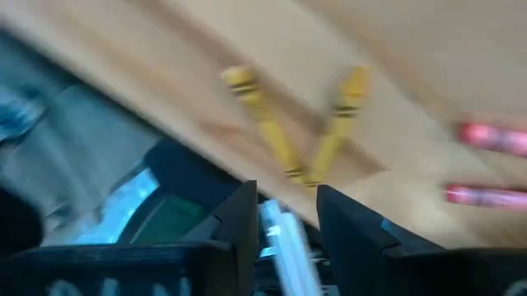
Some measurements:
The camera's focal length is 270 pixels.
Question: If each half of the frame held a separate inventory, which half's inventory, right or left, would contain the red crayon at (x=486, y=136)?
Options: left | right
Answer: right

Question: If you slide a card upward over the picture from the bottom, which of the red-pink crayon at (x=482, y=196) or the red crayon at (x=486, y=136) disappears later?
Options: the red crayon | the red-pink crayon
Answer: the red crayon

